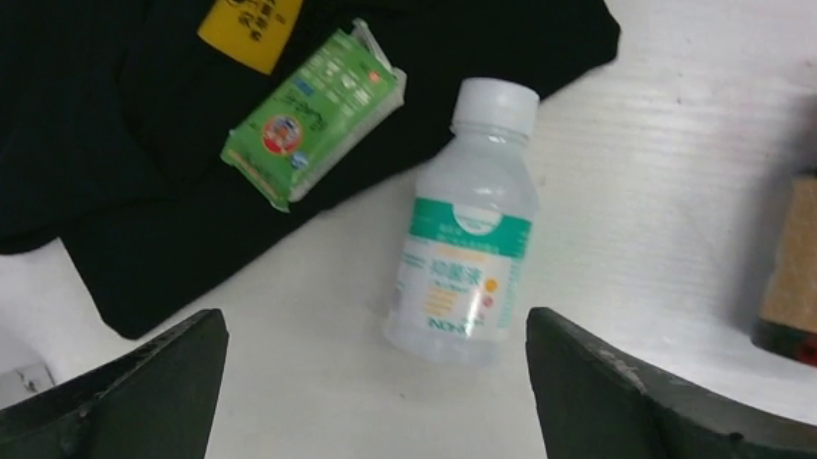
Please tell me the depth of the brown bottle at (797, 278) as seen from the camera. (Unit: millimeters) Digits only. 180
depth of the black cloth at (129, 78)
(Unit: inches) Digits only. 9
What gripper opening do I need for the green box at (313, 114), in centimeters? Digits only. 4
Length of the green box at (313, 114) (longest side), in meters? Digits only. 0.07
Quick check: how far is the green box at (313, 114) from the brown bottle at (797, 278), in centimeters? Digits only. 17
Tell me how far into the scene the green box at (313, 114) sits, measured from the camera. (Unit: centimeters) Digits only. 20
